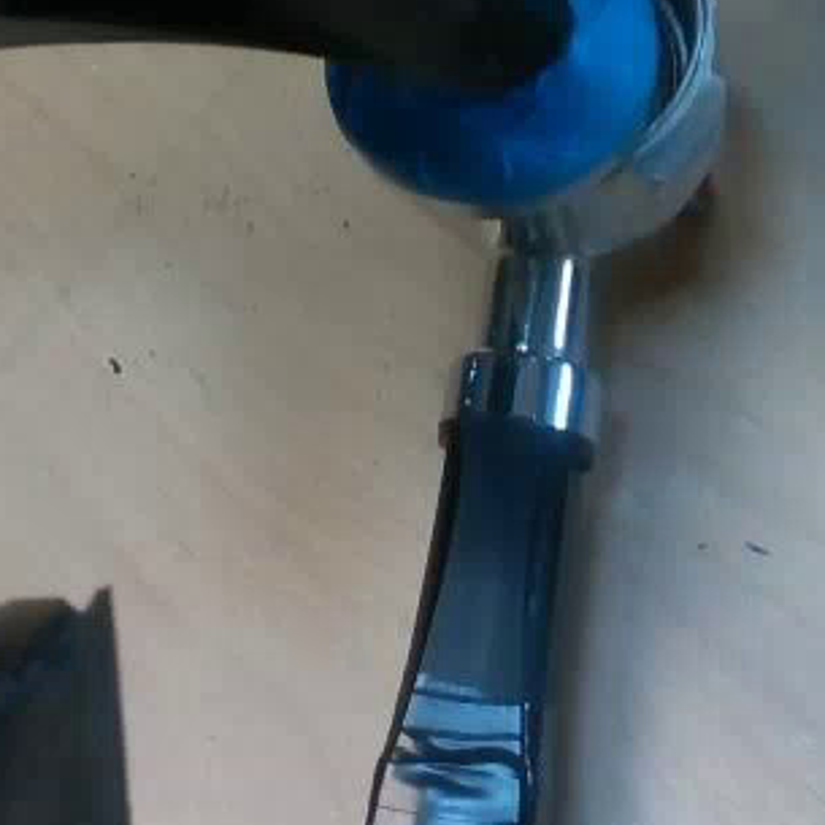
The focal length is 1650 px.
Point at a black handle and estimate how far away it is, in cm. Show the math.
Location: (455, 769)
Edges: (415, 643), (546, 667)
Span in the image = √((546 - 415)² + (667 - 643)²) = 133 px
True span ≈ 2.0 cm
Depth = focal length × true span / span in the image = 1650 × 2.0 / 133 = 24.8 cm
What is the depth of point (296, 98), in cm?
34.6
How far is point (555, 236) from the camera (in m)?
0.266
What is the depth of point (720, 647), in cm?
27.7
